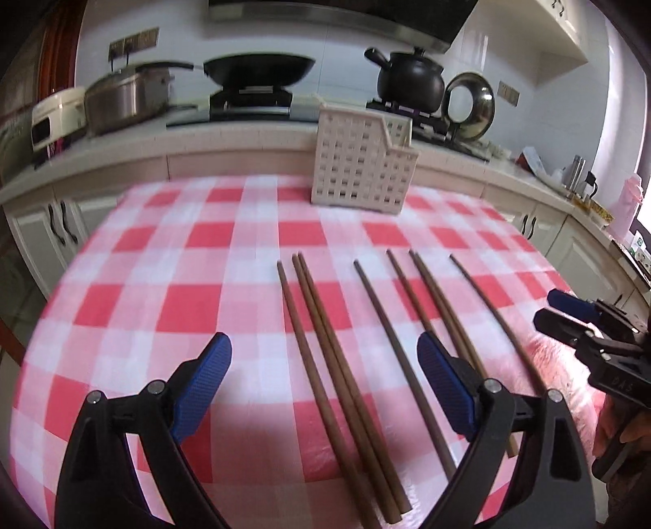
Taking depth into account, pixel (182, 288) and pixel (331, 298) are 14.2cm apart.
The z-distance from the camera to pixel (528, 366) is 18.1cm.
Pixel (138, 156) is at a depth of 33.7cm.
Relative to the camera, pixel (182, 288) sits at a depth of 21.1cm.
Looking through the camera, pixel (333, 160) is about 31.9cm away.
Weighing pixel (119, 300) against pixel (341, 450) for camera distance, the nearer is pixel (341, 450).
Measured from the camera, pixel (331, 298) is 22.9cm away.
